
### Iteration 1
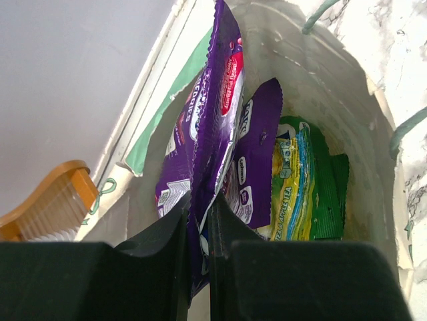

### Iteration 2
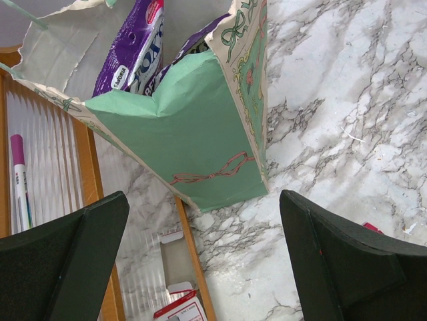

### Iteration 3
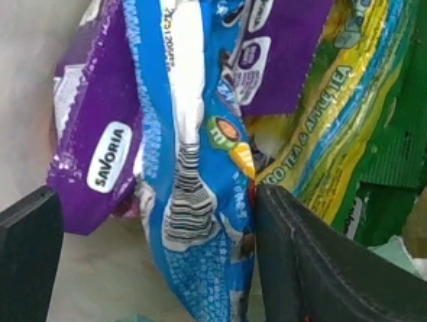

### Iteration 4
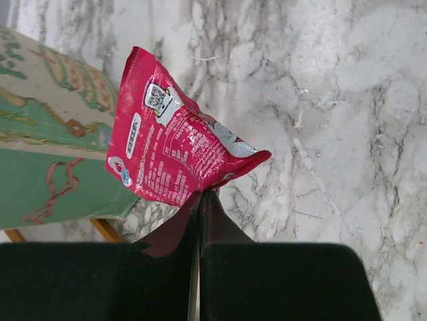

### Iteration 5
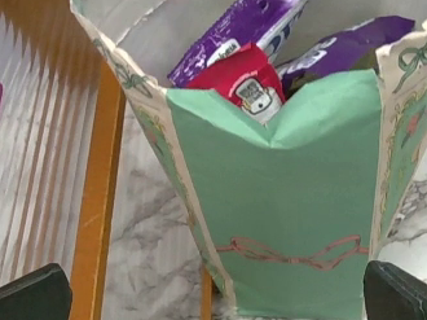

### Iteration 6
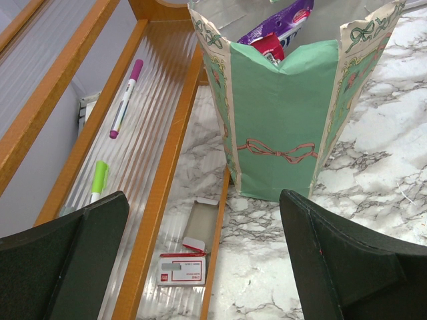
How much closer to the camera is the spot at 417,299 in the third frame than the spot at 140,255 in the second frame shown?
0.33m.
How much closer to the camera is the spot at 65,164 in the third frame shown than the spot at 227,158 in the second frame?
0.07m.
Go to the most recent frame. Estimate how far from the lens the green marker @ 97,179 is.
0.30m.
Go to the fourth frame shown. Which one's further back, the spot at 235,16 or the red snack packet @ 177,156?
The spot at 235,16.
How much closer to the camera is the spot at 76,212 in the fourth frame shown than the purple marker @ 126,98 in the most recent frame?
0.06m.
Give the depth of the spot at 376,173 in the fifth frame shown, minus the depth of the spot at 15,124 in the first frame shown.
-0.05m.
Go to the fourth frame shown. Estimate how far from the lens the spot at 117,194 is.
0.32m.
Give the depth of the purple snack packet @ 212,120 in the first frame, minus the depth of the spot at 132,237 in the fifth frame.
-0.37m.
